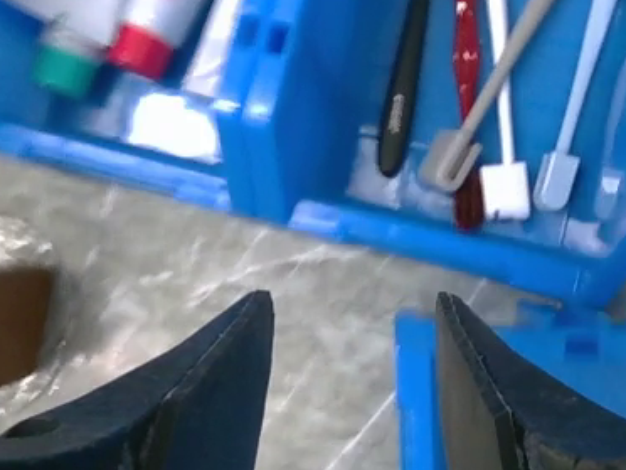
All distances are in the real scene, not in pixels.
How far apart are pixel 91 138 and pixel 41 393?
13.9 cm

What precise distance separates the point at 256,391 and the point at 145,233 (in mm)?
243

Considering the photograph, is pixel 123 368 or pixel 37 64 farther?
pixel 123 368

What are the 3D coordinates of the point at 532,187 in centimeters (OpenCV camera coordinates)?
(10.9, -2.3, 31.9)

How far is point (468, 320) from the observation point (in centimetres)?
12.1

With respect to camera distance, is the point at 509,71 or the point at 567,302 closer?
the point at 567,302

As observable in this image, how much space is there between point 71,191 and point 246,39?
0.574 ft

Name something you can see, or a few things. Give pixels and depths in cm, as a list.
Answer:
- blue bin [312, 46]: 25.6 cm

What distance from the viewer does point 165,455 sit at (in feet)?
0.258

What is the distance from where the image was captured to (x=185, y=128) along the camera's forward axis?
35.3 centimetres

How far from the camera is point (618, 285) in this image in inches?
9.76

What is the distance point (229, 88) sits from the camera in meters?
0.236

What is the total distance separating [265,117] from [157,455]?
172 millimetres

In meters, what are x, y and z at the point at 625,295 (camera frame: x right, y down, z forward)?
(0.156, 0.030, 0.317)

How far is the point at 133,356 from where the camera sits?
36.1 cm

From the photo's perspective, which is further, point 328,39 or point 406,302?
point 406,302

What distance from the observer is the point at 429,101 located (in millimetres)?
330

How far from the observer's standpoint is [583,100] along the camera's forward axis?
0.315 meters
